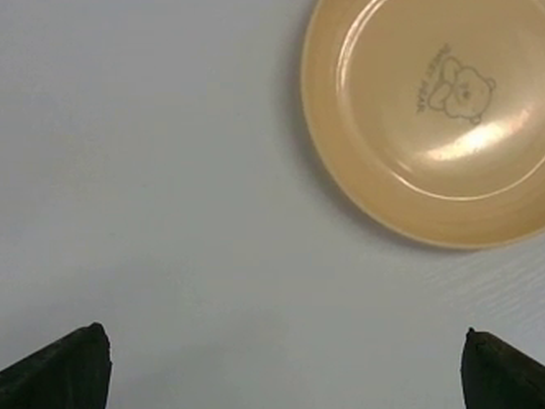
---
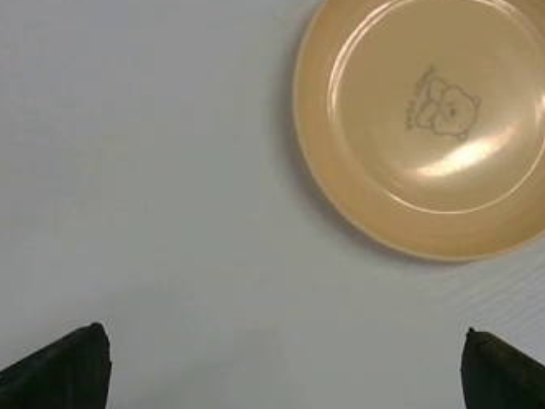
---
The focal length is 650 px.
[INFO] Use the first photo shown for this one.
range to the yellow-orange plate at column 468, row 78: 395 millimeters.
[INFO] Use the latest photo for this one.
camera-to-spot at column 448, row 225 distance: 401 millimeters.
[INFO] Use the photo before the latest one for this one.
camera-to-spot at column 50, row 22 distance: 407 millimeters.
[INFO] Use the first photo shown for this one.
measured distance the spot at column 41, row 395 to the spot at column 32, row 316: 310 millimeters.
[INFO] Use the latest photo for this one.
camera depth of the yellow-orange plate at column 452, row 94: 411 millimeters.
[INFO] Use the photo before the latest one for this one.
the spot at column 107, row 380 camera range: 148 millimeters.
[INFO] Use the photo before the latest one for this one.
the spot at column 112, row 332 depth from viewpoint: 398 millimeters.
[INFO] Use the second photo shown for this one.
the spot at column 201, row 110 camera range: 418 millimeters.
